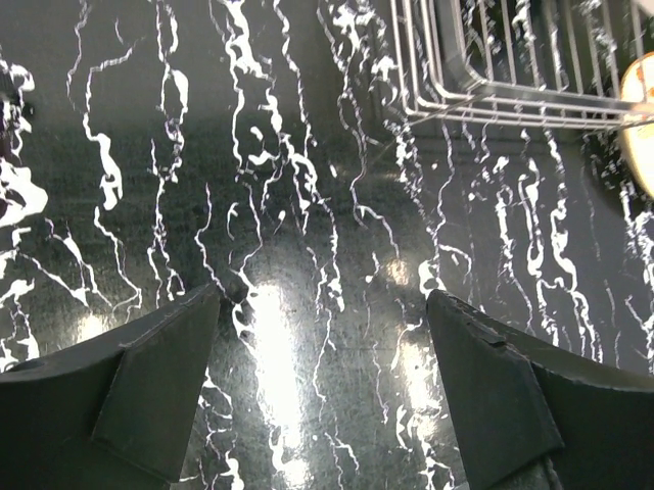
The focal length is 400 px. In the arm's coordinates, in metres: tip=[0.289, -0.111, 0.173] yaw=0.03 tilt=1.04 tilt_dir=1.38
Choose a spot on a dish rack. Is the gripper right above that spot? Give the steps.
Dish rack: pixel (496, 61)
Where the gripper would land: (249, 301)
Gap right in the picture: about 0.244 m
Gap up in the picture: about 0.251 m
Picture right, in the arm's axes = (cos(yaw), sin(yaw)) = (cos(0.03), sin(0.03)) = (1.000, 0.030)
Picture up, in the arm's axes = (-sin(yaw), cos(yaw)) = (-0.030, 1.000)
Move = gap right * picture right + gap up * picture up = 0.244 * (1.000, 0.030) + 0.251 * (-0.030, 1.000) = (0.236, 0.258) m
New position = tip + move = (0.289, -0.111) + (0.236, 0.258) = (0.525, 0.147) m
Distance to move = sqrt(0.236^2 + 0.258^2) = 0.350 m
Lined up (within 0.02 m)? 0.350 >= 0.02, so no
